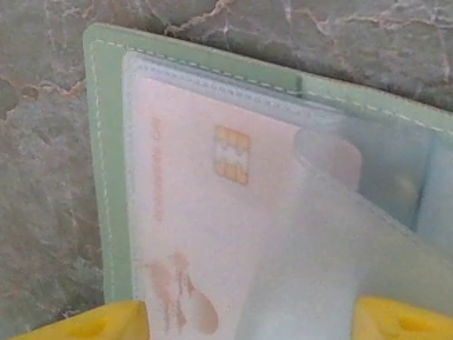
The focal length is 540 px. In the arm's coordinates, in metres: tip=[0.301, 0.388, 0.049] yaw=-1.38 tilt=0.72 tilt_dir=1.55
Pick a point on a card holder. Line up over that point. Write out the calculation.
Card holder: at (105, 152)
Going straight down, the gripper lands at: (296, 284)
Gap right in the picture ≈ -0.060 m
Gap up in the picture ≈ 0.012 m
Picture right, in the arm's axes = (cos(yaw), sin(yaw)) = (cos(-1.38), sin(-1.38)) = (0.190, -0.982)
Picture up, in the arm's axes = (-sin(yaw), cos(yaw)) = (0.982, 0.190)
Move = gap right * picture right + gap up * picture up = -0.060 * (0.190, -0.982) + 0.012 * (0.982, 0.190) = (0.000, 0.061) m
Goal = tip + move = (0.301, 0.388) + (0.000, 0.061) = (0.301, 0.449) m
Length of the move = sqrt(0.000^2 + 0.061^2) = 0.061 m
Lined up before moving (within 0.02 m)? 0.061 >= 0.02, so no
